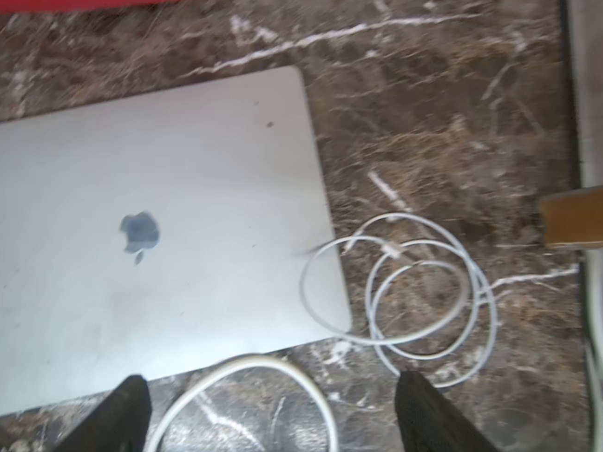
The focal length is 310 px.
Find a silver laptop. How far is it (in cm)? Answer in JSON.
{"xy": [136, 217], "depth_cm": 25.1}
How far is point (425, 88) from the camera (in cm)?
28.0
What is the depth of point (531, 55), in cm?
28.5
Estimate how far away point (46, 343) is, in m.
0.240
